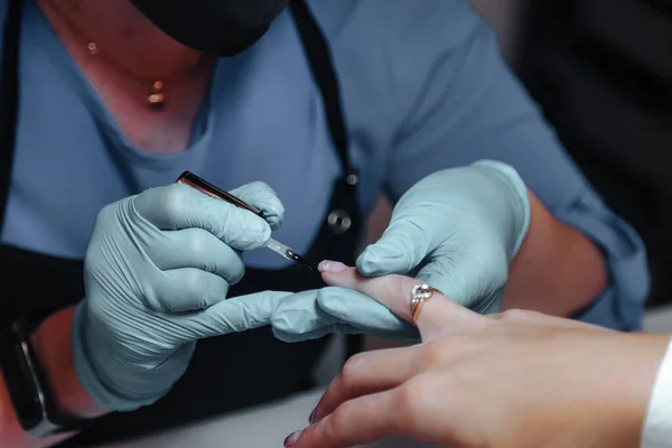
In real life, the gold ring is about 22 mm long.
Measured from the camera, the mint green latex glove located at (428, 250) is 591 mm away.
